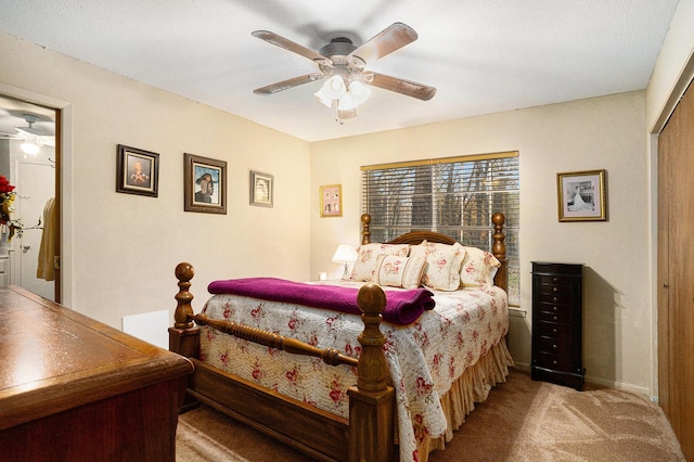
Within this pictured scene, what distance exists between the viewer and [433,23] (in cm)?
210

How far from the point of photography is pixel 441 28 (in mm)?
2154

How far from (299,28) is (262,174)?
6.90 ft

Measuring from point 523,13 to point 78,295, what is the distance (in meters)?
3.33

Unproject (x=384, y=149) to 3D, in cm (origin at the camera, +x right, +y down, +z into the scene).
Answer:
(43, -95, 425)

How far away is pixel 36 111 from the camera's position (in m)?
3.29

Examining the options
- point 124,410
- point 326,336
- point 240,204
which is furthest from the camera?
point 240,204

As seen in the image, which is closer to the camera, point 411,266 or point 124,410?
point 124,410

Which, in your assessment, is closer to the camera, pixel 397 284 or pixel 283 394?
pixel 283 394

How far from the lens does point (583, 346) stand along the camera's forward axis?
3.14 meters

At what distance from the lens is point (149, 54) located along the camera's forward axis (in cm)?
251

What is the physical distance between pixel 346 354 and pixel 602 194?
268cm

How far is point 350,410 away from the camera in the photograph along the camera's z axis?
1575 millimetres

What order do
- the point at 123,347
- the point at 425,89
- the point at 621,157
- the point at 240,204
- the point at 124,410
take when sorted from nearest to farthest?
the point at 124,410, the point at 123,347, the point at 425,89, the point at 621,157, the point at 240,204

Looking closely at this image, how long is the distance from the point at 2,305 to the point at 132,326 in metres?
1.75

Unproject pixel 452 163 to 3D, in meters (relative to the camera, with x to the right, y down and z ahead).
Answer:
(1.10, -0.71, 3.82)

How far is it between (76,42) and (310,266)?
10.6 ft

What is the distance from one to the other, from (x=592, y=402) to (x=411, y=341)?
1.92 metres

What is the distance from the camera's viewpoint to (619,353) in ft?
9.88

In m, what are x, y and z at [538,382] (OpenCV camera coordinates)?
(1.59, 1.26, 3.04)

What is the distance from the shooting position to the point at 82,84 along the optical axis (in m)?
2.61

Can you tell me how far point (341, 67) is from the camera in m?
2.24

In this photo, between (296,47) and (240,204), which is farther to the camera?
(240,204)
